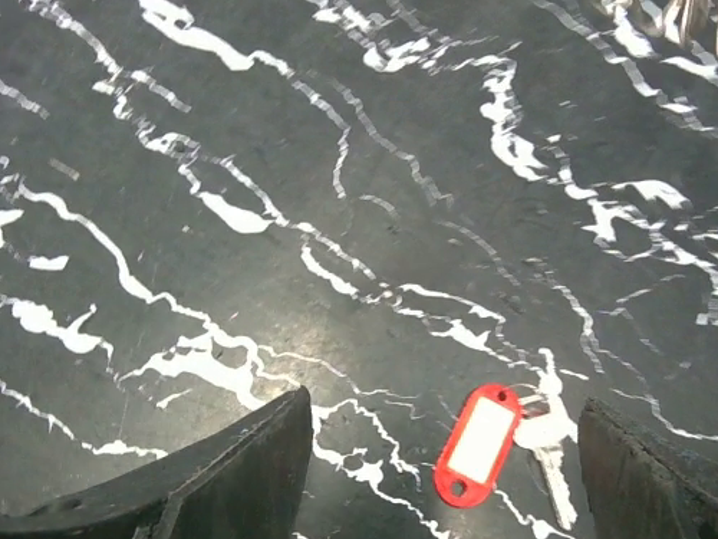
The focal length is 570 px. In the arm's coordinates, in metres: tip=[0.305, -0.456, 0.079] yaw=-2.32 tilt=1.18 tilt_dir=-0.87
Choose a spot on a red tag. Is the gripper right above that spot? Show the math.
Red tag: at (470, 466)
Where the gripper would land: (392, 434)
Gap right in the image ≈ 0.029 m
Gap up in the image ≈ -0.011 m
Image right, in the arm's axes = (cos(yaw), sin(yaw)) = (cos(-2.32), sin(-2.32)) = (-0.681, -0.732)
Image up, in the arm's axes = (-sin(yaw), cos(yaw)) = (0.732, -0.681)
Move = gap right * image right + gap up * image up = 0.029 * (-0.681, -0.732) + (-0.011) * (0.732, -0.681) = (-0.028, -0.014) m
Goal = tip + move = (0.305, -0.456) + (-0.028, -0.014) = (0.277, -0.470) m
Distance to move = sqrt((-0.028)^2 + (-0.014)^2) = 0.031 m
Lined up (within 0.02 m)? 0.031 >= 0.02, so no
